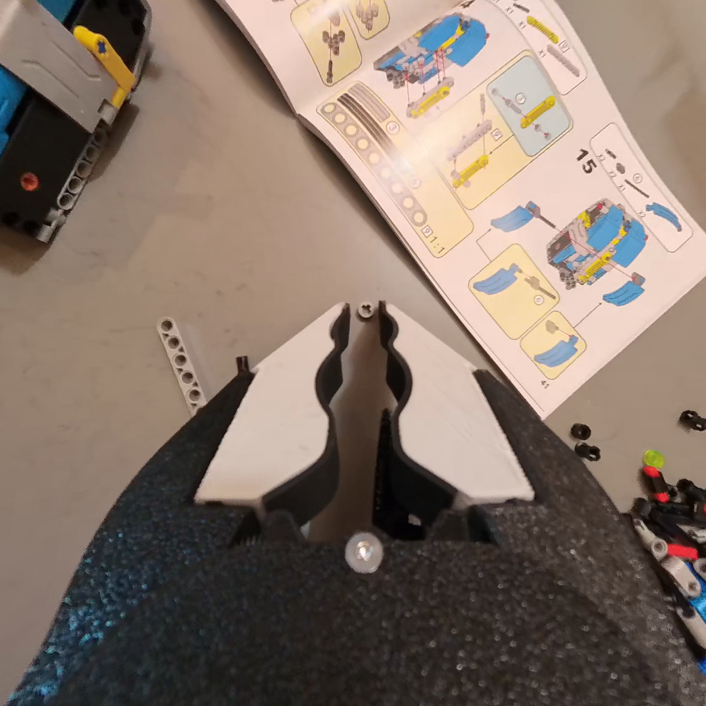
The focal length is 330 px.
Operator: From the camera's point of view, which is nearer: the spot at (193, 637) or the spot at (696, 487)?
A) the spot at (193, 637) B) the spot at (696, 487)
Robot: A) the spot at (193, 637)
Operator: How much distance separates the camera from the spot at (448, 375)?
A) 9.2 cm B) 16.8 cm
Robot: A) 9.2 cm
Operator: what depth is the spot at (168, 104) at
A) 9.3 cm B) 43.4 cm C) 15.5 cm D) 26.0 cm
Robot: C) 15.5 cm
Operator: How far away from the viewer does the spot at (219, 307) sit?
A) 8.3 cm B) 15.4 cm
Robot: B) 15.4 cm
Operator: How far apart, point to point, are the spot at (193, 637) and the spot at (219, 307)?
A) 1.2 cm B) 2.7 cm C) 12.9 cm D) 5.9 cm
Robot: C) 12.9 cm
Operator: From this vantage point, how far off is the spot at (328, 63)?
A) 14.9 cm B) 28.2 cm C) 4.1 cm D) 7.8 cm
Robot: A) 14.9 cm
